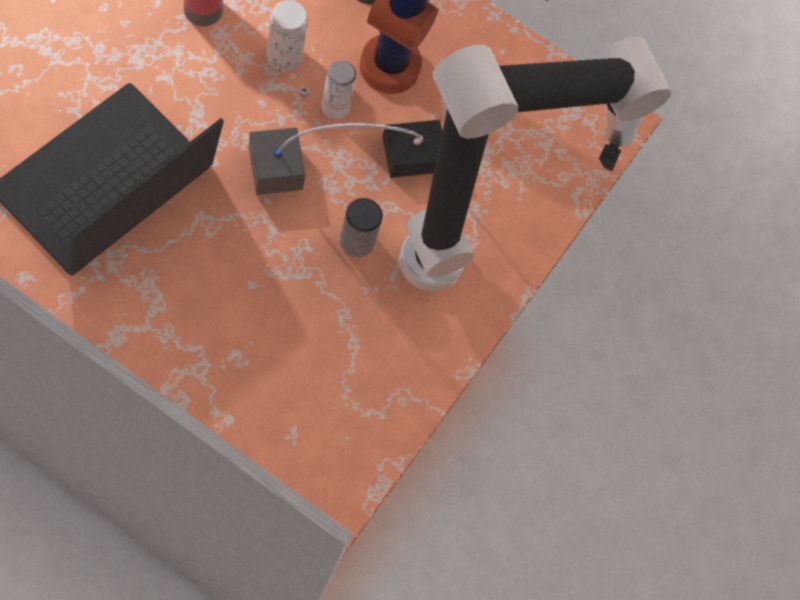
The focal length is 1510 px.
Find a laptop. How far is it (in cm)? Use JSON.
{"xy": [102, 175], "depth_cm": 274.0}
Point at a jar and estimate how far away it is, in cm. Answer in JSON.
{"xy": [287, 35], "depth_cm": 275.8}
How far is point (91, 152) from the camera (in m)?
2.754
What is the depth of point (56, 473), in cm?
314.0
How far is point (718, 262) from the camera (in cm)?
362.6
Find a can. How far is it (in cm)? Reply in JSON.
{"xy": [360, 227], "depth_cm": 265.1}
